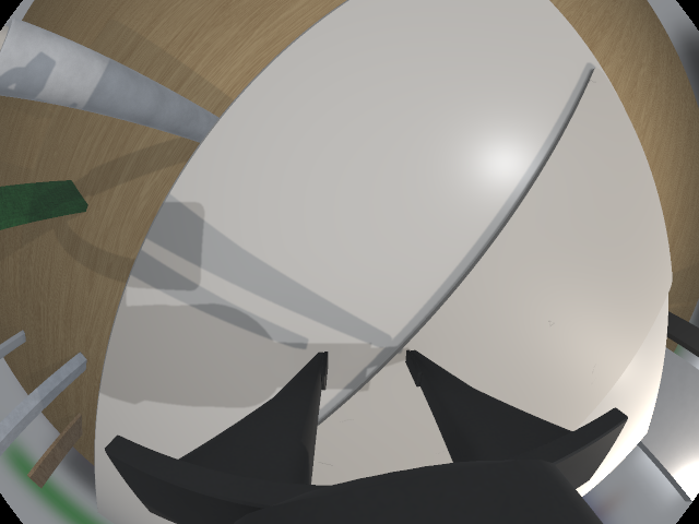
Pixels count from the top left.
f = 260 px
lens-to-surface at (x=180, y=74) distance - 26 in
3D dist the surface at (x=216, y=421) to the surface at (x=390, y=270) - 5 in
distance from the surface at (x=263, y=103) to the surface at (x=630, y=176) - 8 in
